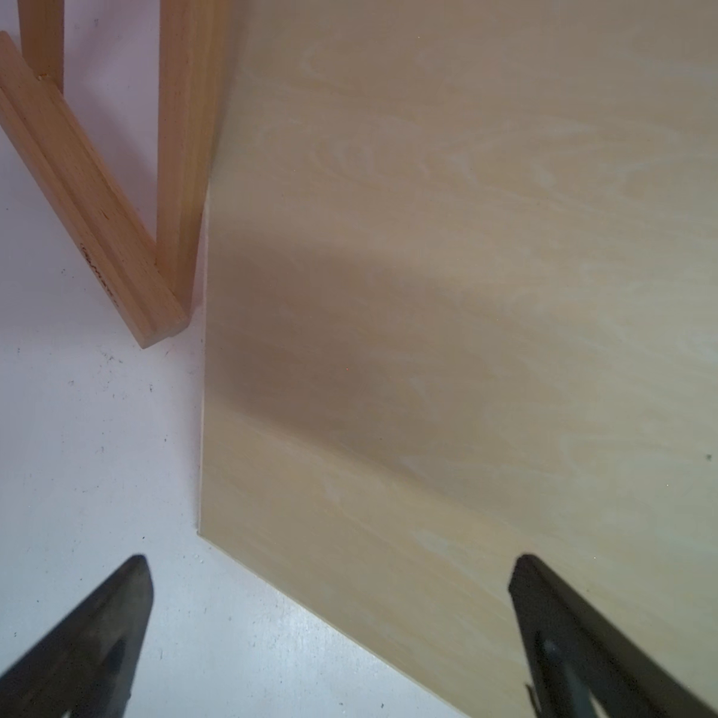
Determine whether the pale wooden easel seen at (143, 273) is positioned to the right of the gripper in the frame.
nope
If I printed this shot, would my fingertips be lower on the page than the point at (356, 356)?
yep
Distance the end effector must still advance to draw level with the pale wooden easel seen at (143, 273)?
14.0 cm
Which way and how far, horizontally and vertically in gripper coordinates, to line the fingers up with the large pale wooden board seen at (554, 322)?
right 6.7 cm and up 4.1 cm
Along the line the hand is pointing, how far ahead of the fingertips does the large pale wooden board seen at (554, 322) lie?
4.9 cm
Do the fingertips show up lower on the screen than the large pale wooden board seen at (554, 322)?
yep
